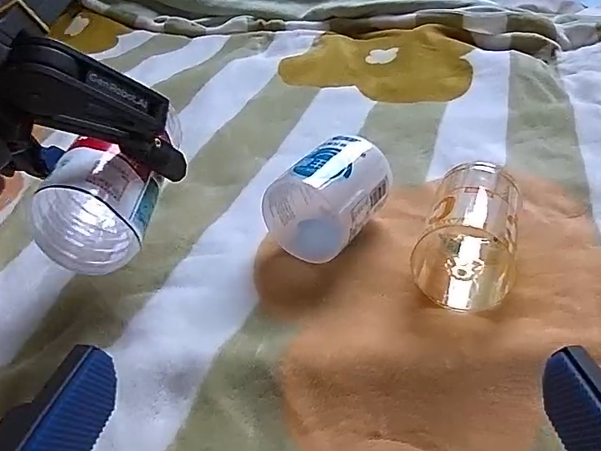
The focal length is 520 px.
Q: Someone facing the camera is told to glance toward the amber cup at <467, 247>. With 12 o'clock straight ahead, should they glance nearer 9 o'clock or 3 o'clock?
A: 9 o'clock
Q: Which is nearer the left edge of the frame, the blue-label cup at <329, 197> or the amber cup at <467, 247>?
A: the blue-label cup
